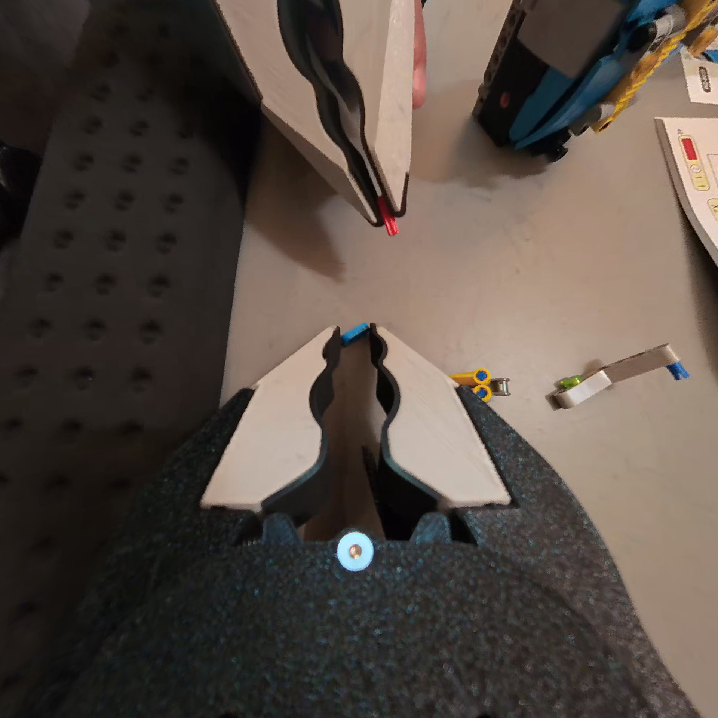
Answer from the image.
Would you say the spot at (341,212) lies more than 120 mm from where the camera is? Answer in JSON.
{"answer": true}

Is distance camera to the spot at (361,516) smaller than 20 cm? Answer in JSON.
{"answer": true}

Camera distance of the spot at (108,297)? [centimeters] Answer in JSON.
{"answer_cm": 13.4}

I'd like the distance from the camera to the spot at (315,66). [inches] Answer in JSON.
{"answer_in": 4.9}

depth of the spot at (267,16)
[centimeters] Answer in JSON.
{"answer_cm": 10.5}

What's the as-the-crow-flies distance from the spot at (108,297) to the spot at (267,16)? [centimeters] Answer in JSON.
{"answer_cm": 12.5}

